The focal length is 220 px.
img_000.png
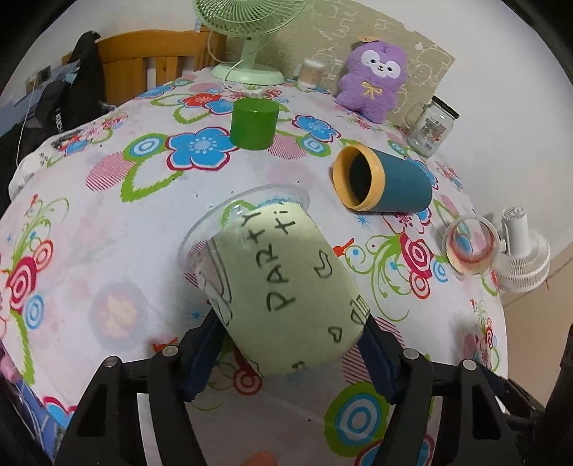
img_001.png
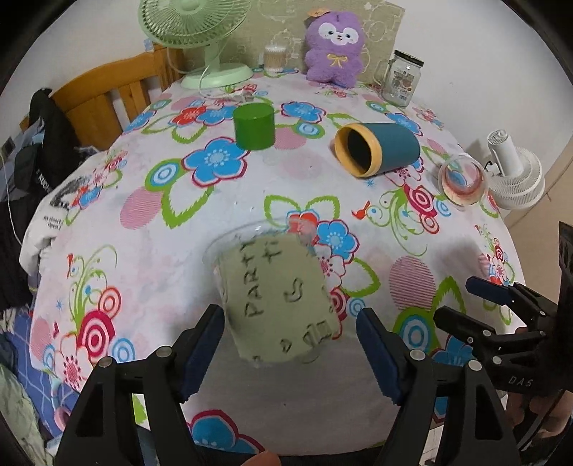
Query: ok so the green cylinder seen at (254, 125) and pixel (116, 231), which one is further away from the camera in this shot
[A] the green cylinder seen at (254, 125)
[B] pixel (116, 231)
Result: [A]
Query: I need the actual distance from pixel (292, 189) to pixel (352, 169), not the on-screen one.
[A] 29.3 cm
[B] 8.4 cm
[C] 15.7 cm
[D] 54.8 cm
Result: [B]
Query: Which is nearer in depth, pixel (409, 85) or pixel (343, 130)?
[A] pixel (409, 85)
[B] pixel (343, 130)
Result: [B]
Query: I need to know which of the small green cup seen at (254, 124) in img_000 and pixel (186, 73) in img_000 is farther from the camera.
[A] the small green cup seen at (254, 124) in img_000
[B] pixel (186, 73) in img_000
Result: [B]
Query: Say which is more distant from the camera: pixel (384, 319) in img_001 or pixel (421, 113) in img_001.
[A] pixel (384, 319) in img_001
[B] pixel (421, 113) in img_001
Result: [B]
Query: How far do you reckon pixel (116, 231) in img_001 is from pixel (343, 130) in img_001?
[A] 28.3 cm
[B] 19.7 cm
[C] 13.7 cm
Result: [A]
